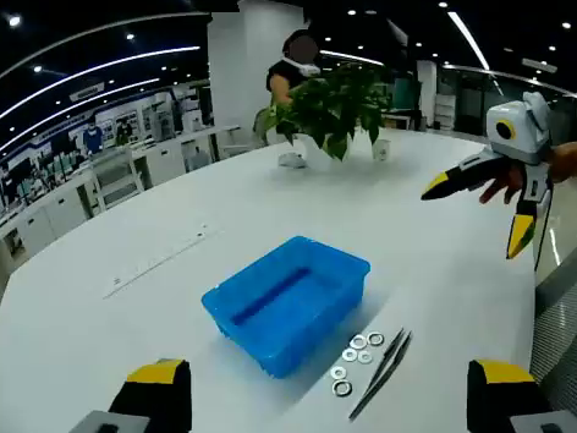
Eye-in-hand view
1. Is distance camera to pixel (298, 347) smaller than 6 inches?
No
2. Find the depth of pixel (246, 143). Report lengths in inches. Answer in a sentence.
Pixel (246, 143) sits 129.3 inches from the camera.
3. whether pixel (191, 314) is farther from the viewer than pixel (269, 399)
Yes
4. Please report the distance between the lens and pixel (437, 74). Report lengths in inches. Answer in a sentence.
The estimated depth of pixel (437, 74) from the camera is 188.5 inches.
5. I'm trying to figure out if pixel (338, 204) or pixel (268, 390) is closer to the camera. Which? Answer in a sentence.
Depth-wise, of pixel (338, 204) and pixel (268, 390), the nearer is pixel (268, 390).
